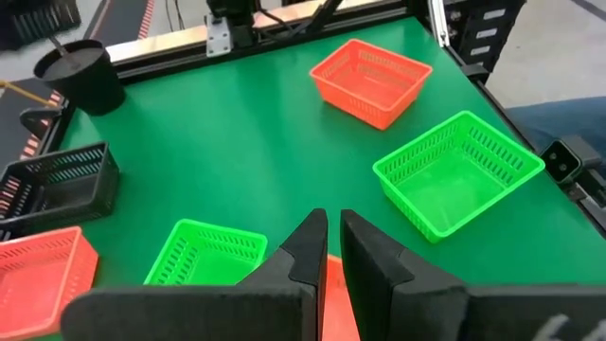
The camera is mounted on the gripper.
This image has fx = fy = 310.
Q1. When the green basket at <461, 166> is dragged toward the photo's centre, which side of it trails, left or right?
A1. right

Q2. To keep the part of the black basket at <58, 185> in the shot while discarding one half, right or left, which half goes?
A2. right

